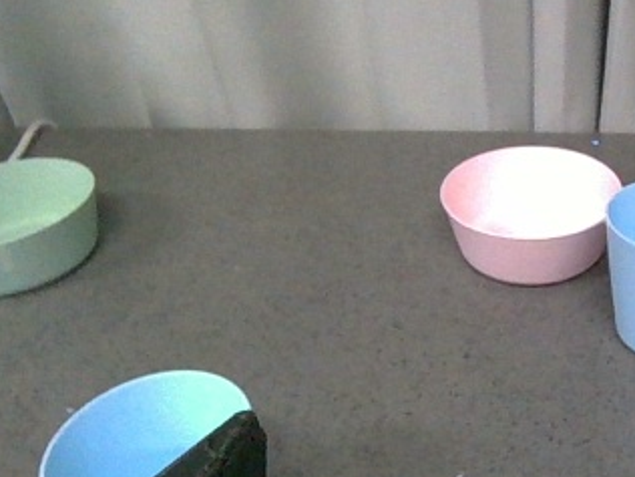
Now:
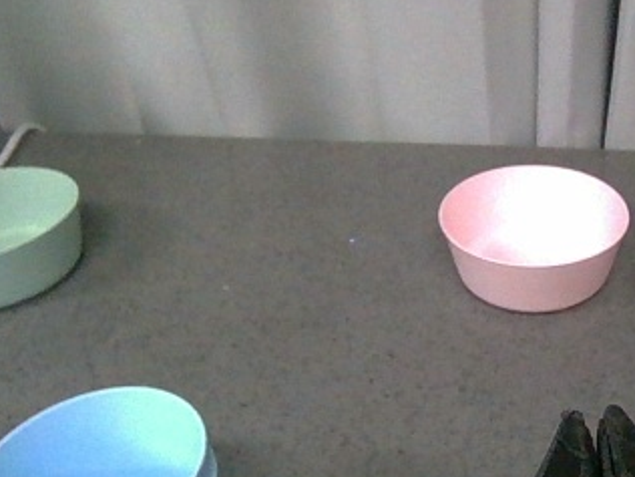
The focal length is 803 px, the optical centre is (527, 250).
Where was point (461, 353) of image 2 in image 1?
[464, 323]
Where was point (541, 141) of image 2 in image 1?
[538, 126]
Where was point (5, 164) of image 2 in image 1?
[21, 156]
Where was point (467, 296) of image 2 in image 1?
[468, 271]
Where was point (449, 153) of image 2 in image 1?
[448, 139]
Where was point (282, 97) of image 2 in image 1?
[286, 88]
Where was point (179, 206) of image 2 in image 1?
[190, 193]
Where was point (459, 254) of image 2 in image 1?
[460, 231]
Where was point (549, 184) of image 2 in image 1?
[546, 164]
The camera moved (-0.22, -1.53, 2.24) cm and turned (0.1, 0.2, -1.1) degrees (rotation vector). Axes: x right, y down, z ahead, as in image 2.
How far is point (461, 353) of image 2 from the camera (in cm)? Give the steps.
Match in image 1: (464, 323)
Lens distortion: small
Corrected for the turn = (464, 323) rotated by (-0.1, -0.2, 1.1) degrees = (460, 323)
Parallax in y = 323 - 353 = -30 px
Pixels from centre = 323 - 250 = 73 px
Depth = (focal length * move down - pixels from centre * move ahead) / parallax = (803 * (-1.53) - 73 * 2.24) / (-30) = (-1228.59 - 163.52) / (-30) = -1392.11 / (-30) = 46.4 cm
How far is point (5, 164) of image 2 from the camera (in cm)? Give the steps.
Match in image 1: (21, 156)
Lens distortion: too large to triangulate
Depth by eye: about 66.7 cm
